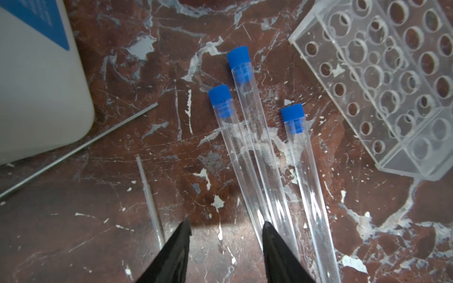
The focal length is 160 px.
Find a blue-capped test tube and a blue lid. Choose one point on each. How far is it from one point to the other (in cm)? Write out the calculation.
Blue-capped test tube: pixel (298, 134), depth ≈ 13.1 cm
Blue lid: pixel (238, 56), depth ≈ 11.3 cm
Offset in the image plane ≈ 7.2 cm
Depth offset = 13.1 − 11.3 = 1.8 cm
Distance = √(offset in the image plane² + depth offset²) = √(7.2² + 1.8²) = 7.4 cm
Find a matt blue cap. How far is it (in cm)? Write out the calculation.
Pixel: (219, 92)
Edge pixels: (209, 98), (229, 90)
Size in pixels = √((229 − 209)² + (98 − 90)²) = 22 px
Actual size ≈ 1.5 cm
Distance from the camera = focal length × actual size / size in pixels = 160 × 1.5 / 22 = 10.9 cm
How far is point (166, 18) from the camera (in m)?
0.119
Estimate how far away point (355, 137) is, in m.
0.137
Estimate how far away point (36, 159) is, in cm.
11.3
